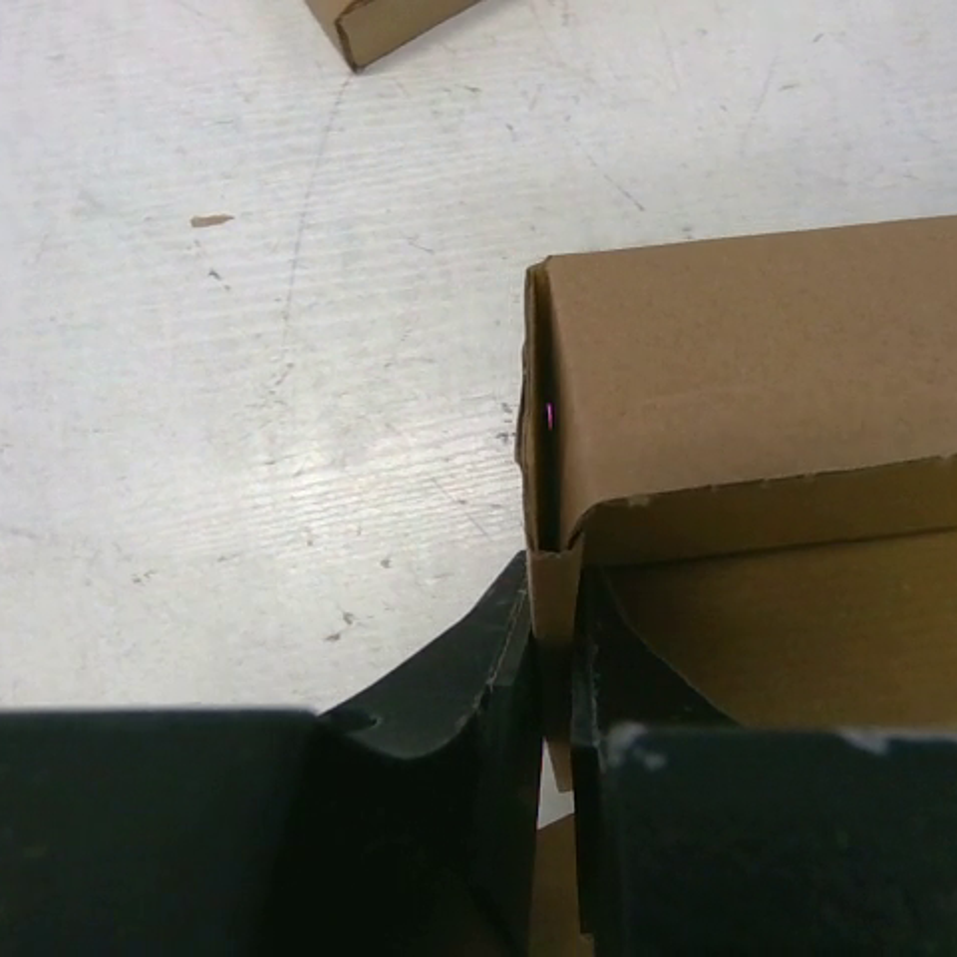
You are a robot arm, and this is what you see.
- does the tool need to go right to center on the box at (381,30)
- no
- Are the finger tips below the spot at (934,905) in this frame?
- no
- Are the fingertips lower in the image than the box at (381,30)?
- yes
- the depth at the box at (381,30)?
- 23.1 centimetres
